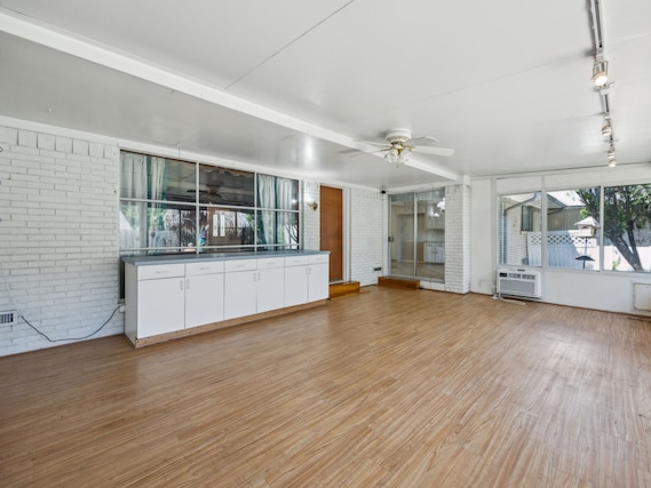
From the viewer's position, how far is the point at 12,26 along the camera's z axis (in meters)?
2.05

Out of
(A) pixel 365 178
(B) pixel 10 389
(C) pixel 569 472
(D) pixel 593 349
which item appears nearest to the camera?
(C) pixel 569 472

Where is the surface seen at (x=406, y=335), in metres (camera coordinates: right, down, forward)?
(1.11, 1.24, 4.14)

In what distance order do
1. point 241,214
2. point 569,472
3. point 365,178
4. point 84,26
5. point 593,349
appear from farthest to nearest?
1. point 365,178
2. point 241,214
3. point 593,349
4. point 84,26
5. point 569,472

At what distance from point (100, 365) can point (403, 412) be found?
310 cm

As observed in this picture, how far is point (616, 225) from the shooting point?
5304mm

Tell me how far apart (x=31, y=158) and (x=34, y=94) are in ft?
3.68

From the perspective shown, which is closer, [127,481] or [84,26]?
[127,481]

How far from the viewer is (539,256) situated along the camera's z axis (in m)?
6.18

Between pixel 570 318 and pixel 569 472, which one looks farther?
pixel 570 318

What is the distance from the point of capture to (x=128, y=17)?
79.8 inches

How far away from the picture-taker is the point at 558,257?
5942 mm

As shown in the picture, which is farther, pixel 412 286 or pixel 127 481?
pixel 412 286

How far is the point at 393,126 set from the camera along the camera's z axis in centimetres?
373

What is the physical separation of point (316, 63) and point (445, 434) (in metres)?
2.93

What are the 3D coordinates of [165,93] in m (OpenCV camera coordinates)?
(-1.43, -1.35, 2.84)

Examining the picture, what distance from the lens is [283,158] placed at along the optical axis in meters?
5.10

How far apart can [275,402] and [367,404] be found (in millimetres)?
757

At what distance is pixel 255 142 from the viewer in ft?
14.0

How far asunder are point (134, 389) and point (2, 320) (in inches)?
79.0

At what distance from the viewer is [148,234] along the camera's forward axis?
466 centimetres

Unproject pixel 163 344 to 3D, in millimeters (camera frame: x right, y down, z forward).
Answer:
(-2000, 1244, 3922)

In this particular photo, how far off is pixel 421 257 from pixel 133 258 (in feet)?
20.8
